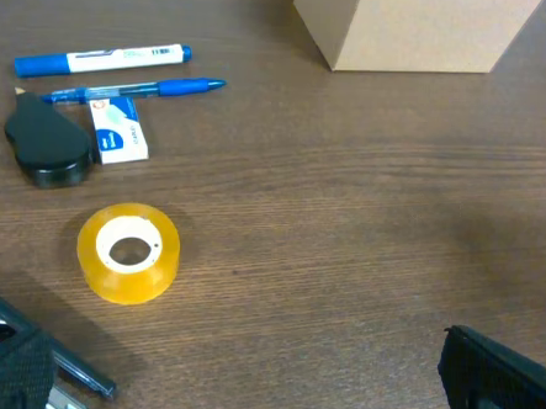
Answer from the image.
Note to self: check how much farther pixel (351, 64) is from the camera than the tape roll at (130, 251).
161 mm
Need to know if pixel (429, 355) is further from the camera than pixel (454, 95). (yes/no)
No
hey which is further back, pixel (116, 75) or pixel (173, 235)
Pixel (116, 75)
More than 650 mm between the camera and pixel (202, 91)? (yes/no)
No
